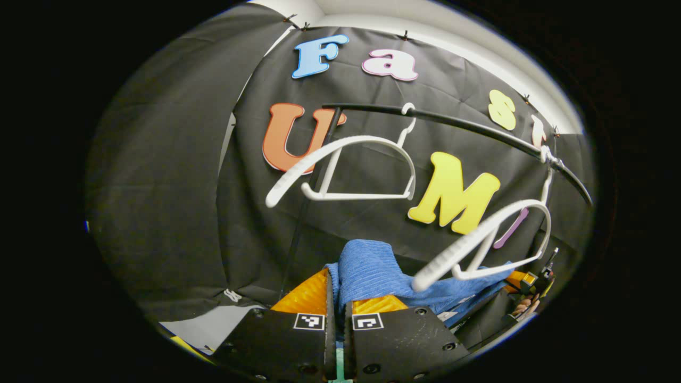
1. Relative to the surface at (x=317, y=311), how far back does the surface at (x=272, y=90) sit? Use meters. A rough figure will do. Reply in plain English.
My estimate is 0.42 m.
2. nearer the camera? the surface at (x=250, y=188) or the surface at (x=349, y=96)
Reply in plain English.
It looks like the surface at (x=349, y=96) is nearer.
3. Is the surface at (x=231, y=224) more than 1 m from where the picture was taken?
No.
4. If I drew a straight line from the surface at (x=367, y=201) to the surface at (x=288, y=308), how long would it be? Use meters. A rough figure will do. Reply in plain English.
About 0.51 m apart.
